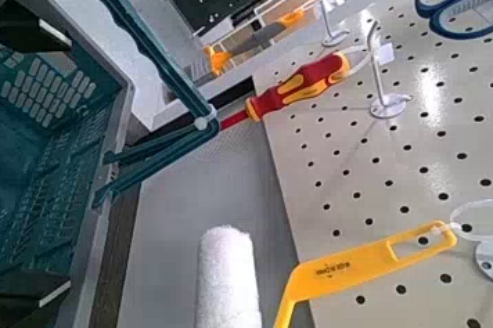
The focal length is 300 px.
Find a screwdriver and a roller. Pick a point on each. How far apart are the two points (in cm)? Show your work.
Screwdriver: pixel (291, 90), depth ≈ 28.1 cm
Roller: pixel (229, 280), depth ≈ 19.2 cm
Difference in the image plane ≈ 15.7 cm
Depth difference = 28.1 - 19.2 = 8.9 cm
Straight-line distance = √(difference in the image plane² + depth difference²) = √(15.7² + 8.9²) = 18.0 cm
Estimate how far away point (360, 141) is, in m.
0.31
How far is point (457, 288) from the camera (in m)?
0.20
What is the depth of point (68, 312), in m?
0.19
